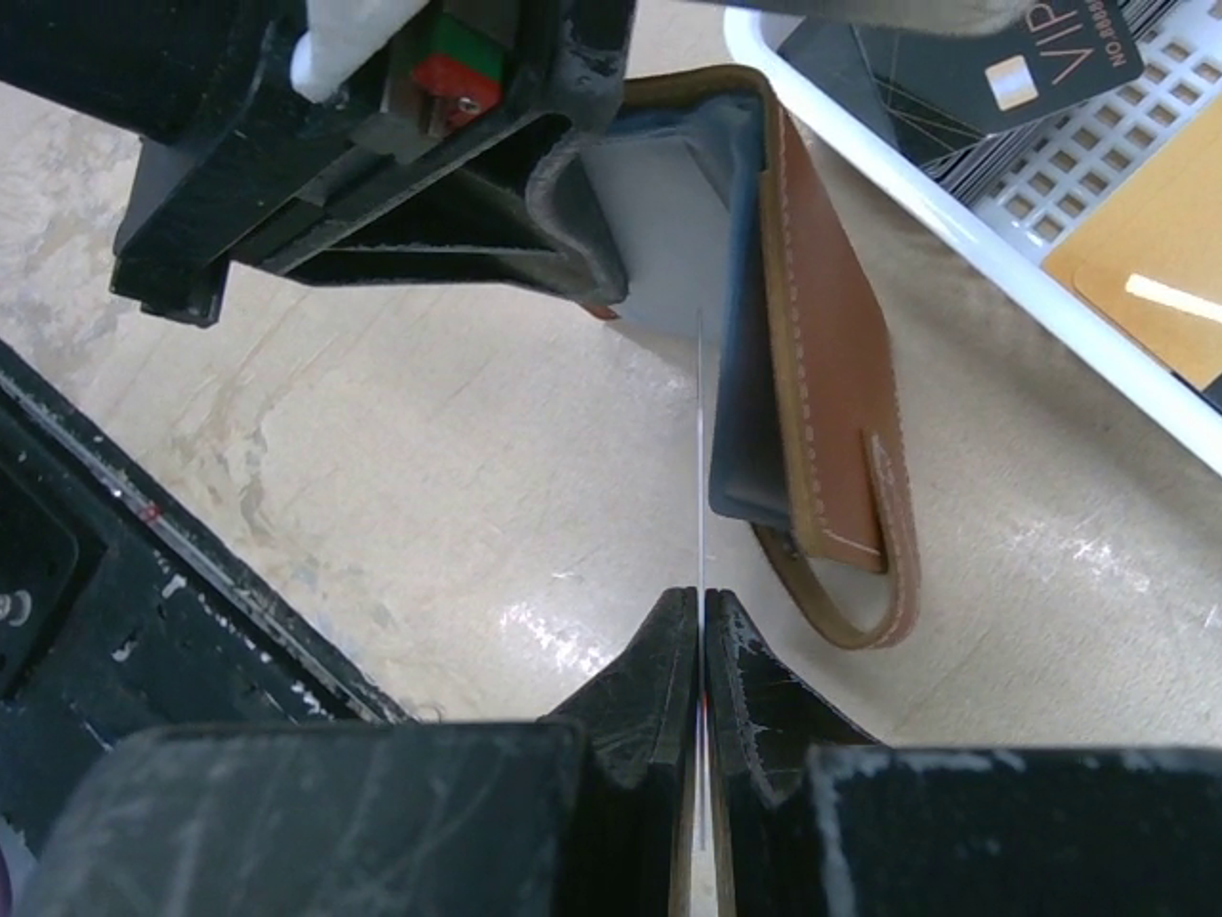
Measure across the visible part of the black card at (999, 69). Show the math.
Real span ≈ 5.5 cm
Opposite edges: (879, 87), (1136, 49)
Span in pixels = √((1136 - 879)² + (87 - 49)²) = 260 px
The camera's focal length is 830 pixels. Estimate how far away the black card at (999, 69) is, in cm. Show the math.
Depth = focal length · real span / span in pixels = 830 · 5.5 / 260 = 17.6 cm
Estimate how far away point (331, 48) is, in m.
0.076
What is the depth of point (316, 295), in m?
0.297
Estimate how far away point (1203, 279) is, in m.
0.164
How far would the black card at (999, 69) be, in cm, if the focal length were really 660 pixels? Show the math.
Depth = focal length · real span / span in pixels = 660 · 5.5 / 260 = 14.0 cm
